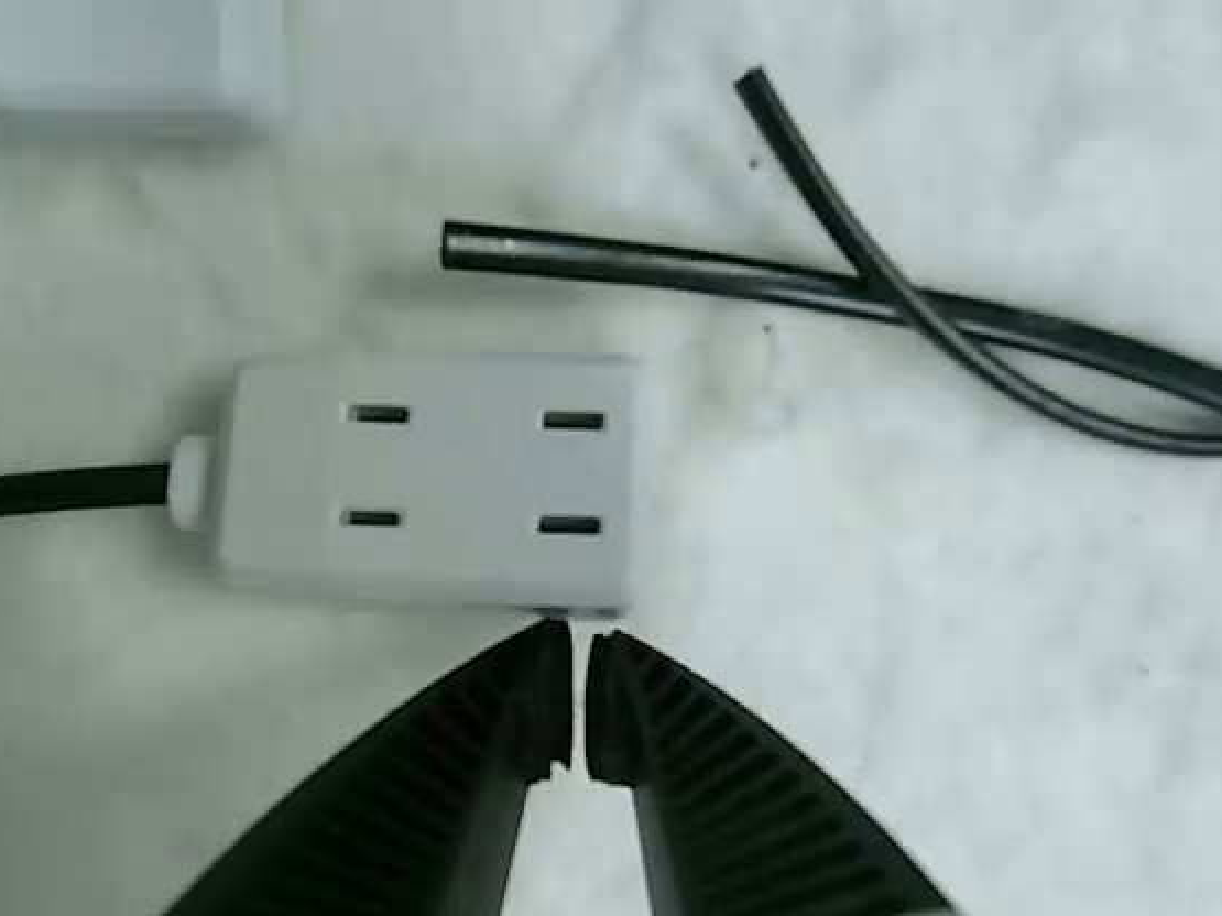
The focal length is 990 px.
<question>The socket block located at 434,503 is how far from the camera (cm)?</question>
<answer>Approximately 12.4 cm.</answer>
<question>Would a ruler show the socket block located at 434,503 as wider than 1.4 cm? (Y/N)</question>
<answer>Y.</answer>
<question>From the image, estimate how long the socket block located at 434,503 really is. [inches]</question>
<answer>Approximately 2.1 in.</answer>
